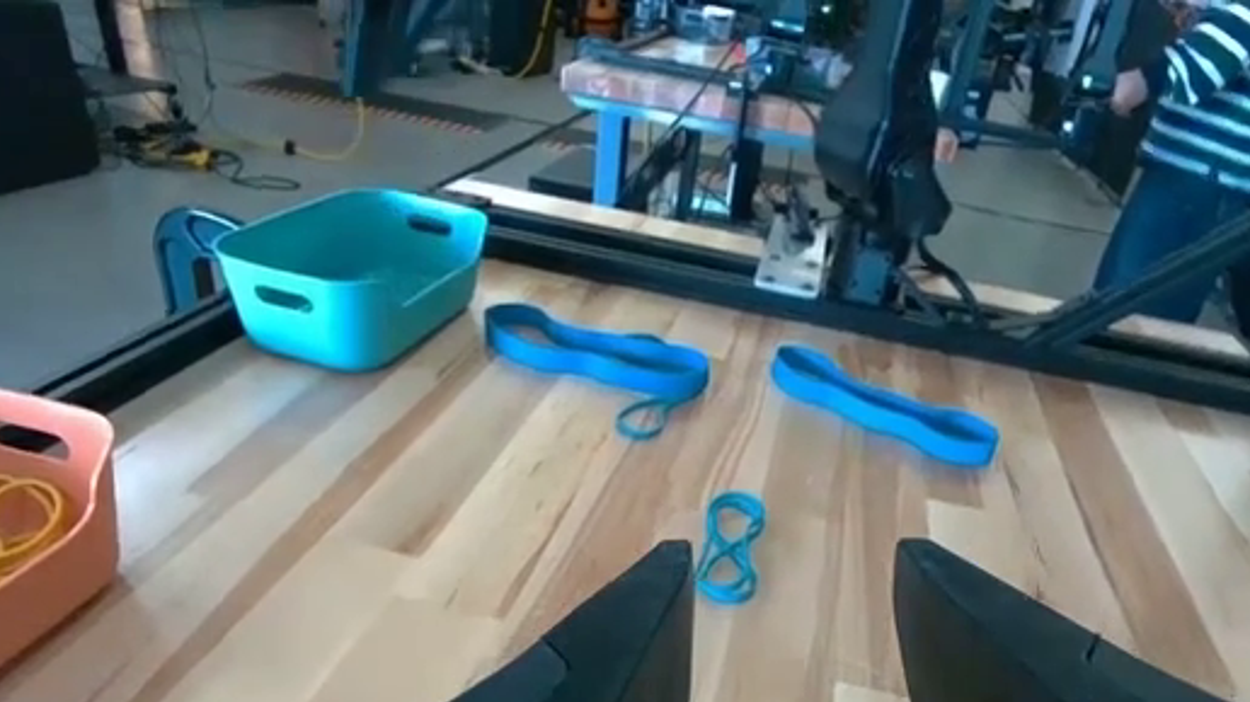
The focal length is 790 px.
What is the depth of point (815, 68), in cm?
165.7
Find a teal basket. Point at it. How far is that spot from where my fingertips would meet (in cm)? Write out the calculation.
Where the fingertips would meet: at (804, 579), depth ~ 11.0 cm
Teal basket: at (308, 286), depth ~ 40.3 cm
Ahead = object depth - fingertip depth = 40.3 - 11.0 = 29.3 cm
Right of the fingertips ~ -22.9 cm
Down from the fingertips ~ -9.9 cm
Total distance = sqrt(ahead**2 + right**2 + down**2) = sqrt(29.3**2 + (-22.9)**2 + (-9.9)**2) = 38.5 cm
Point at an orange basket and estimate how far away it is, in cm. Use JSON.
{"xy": [8, 616], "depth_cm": 24.5}
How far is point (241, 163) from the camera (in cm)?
329.2
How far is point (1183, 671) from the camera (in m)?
0.340
